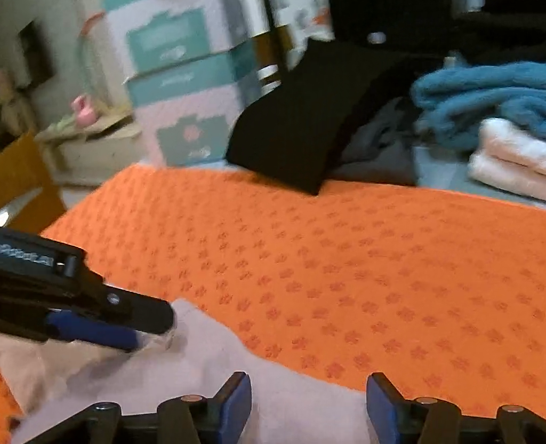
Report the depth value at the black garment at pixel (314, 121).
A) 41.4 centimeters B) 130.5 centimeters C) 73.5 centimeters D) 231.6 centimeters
A) 41.4 centimeters
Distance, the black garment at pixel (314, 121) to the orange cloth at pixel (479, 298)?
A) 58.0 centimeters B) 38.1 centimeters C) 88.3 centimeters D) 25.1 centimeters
D) 25.1 centimeters
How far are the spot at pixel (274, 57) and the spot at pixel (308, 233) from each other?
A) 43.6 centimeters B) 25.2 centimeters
A) 43.6 centimeters
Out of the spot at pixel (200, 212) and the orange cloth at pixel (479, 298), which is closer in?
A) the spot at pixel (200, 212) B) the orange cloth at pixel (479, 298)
B) the orange cloth at pixel (479, 298)
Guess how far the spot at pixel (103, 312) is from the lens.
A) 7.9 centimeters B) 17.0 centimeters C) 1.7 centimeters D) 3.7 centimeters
B) 17.0 centimeters
